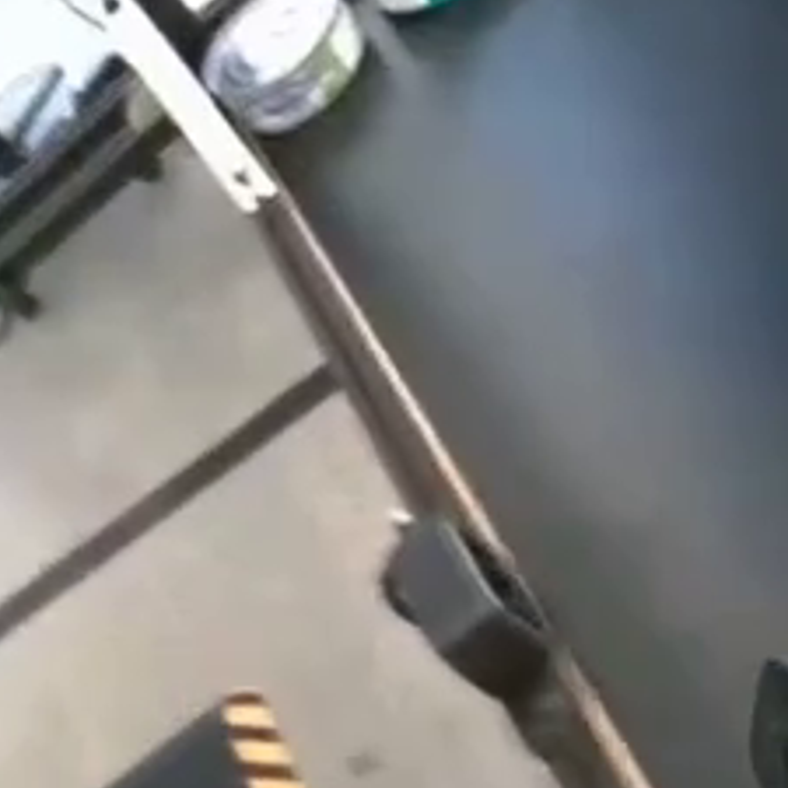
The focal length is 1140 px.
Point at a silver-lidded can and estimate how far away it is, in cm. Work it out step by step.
Location: (281, 61)
Edges: (232, 109), (340, 0)
Span in the image = √((340 − 232)² + (109 − 0)²) = 153 px
True span ≈ 7.9 cm
Depth = focal length × true span / span in the image = 1140 × 7.9 / 153 = 58.9 cm
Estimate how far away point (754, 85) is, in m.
0.444
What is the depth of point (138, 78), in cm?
66.1
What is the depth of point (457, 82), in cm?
55.9
